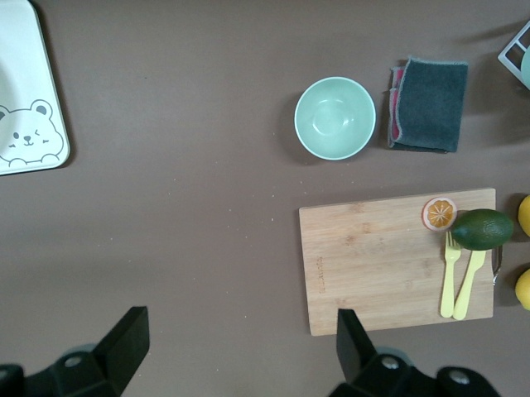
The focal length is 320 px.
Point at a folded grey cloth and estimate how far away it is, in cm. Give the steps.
Pixel: (431, 103)
Edges: (423, 150), (430, 62)
Span in the image = sqrt((430 - 423)^2 + (150 - 62)^2) = 88 px
Real span: about 13.6 cm
Depth = focal length * real span / span in the image = 320 * 13.6 / 88 = 49.5 cm
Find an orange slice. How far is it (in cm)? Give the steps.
Pixel: (438, 213)
Edges: (421, 214), (456, 214)
Span in the image = 456 - 421 = 35 px
Real span: about 5.7 cm
Depth = focal length * real span / span in the image = 320 * 5.7 / 35 = 52.1 cm
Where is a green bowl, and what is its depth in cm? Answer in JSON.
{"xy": [334, 117], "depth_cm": 50.8}
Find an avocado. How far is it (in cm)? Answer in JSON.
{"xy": [482, 229], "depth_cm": 48.0}
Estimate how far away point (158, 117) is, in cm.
52.4
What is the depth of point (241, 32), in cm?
49.9
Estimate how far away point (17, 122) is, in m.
0.523
